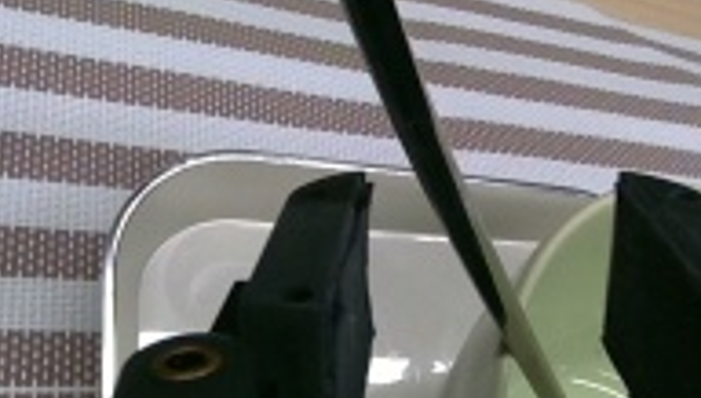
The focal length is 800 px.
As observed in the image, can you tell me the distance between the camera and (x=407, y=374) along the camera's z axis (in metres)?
0.183

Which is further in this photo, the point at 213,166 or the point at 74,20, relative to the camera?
the point at 74,20

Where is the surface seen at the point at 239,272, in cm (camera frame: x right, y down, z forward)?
(-2.4, 1.6, 17.9)

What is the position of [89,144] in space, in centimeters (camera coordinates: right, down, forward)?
(-5.7, -1.2, 18.5)

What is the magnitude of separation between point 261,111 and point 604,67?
0.138m

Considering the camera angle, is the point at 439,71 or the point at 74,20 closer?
the point at 74,20

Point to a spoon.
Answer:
[421,147]

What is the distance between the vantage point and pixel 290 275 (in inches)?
3.33

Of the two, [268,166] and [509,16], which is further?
[509,16]

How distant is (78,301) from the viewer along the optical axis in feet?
0.547

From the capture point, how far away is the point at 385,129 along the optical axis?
0.725ft

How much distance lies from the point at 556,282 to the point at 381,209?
6.4 cm

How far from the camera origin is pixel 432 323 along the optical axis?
7.59 inches

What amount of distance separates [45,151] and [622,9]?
9.70 inches

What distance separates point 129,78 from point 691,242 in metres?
0.147

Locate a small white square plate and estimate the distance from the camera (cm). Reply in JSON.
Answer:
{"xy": [195, 217], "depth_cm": 18.0}

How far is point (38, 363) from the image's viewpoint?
158mm

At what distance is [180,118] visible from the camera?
0.648ft

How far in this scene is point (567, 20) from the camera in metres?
0.299
